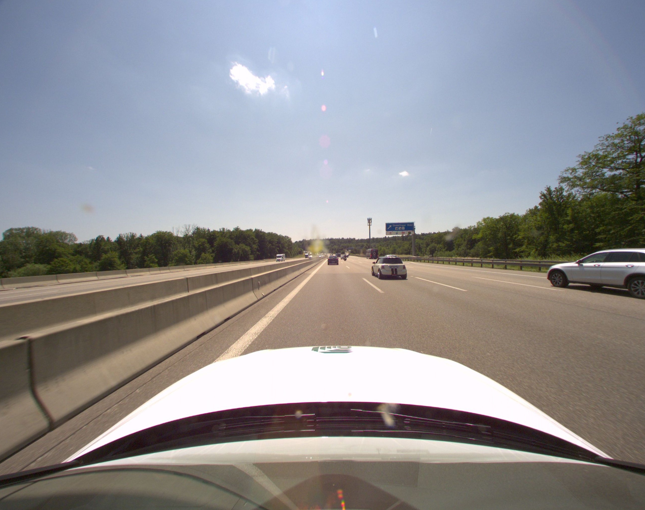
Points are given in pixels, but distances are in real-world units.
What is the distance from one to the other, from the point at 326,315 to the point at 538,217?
271ft

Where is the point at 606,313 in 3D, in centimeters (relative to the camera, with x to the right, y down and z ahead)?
(710, 146, 594)

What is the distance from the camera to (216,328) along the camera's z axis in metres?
5.26

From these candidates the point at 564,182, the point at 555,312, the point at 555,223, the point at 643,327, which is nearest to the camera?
the point at 643,327

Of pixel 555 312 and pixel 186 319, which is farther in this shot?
pixel 555 312

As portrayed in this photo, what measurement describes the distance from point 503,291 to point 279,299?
886 cm

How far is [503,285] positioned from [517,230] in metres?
82.3

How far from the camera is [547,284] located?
38.3 feet

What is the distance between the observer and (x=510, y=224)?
7370 cm

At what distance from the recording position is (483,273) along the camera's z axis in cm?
1850

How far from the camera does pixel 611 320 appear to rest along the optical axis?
5.37m

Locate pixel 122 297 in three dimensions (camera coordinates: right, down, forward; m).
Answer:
(-4.40, 0.92, 5.49)

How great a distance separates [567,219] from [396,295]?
6735 centimetres

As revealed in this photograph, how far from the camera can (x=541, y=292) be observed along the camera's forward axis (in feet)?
31.0

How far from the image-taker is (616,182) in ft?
146

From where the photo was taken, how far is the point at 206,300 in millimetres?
5282

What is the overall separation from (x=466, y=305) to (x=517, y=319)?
1524mm

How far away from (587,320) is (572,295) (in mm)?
4263

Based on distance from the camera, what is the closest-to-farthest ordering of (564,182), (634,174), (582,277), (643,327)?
1. (643,327)
2. (582,277)
3. (634,174)
4. (564,182)

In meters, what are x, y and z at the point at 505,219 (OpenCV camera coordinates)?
(57.43, -10.93, 75.22)

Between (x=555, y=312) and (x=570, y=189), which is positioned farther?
(x=570, y=189)

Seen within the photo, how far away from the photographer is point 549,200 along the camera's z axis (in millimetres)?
55534
